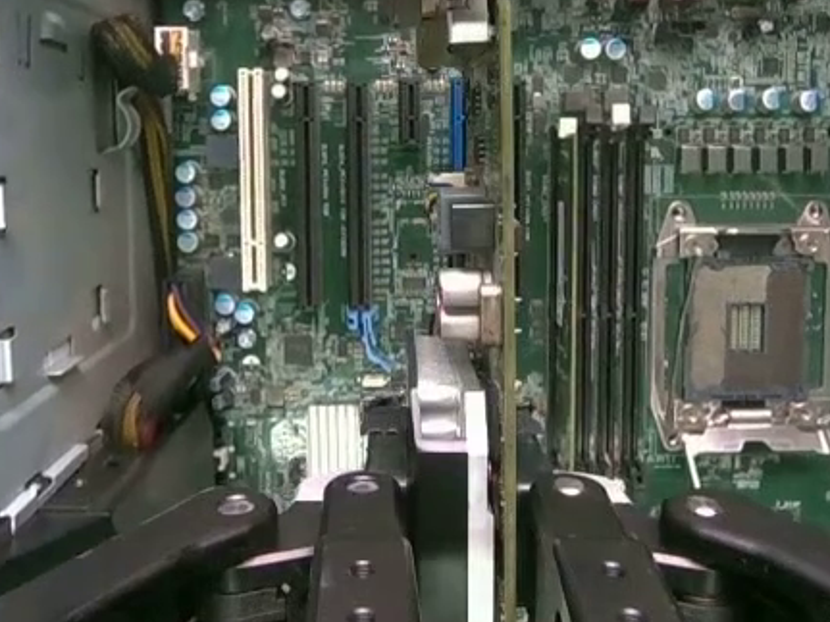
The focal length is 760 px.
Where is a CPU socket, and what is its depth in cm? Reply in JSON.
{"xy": [742, 295], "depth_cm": 30.6}
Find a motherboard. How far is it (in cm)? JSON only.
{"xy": [734, 124], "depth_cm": 30.4}
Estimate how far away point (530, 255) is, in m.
0.306
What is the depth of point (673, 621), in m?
0.075
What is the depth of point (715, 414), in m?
0.308
